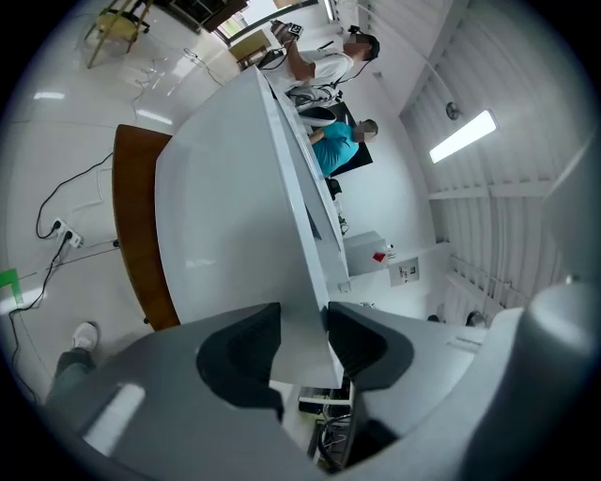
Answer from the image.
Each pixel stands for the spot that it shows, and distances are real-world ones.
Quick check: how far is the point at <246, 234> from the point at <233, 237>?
~1.1cm
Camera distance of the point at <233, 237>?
About 9.6cm.
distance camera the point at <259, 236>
9.3cm or so.
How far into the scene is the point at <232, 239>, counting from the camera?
Estimated at 9.7cm.
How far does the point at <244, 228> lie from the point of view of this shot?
The depth is 9.5cm.
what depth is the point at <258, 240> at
9.3cm.
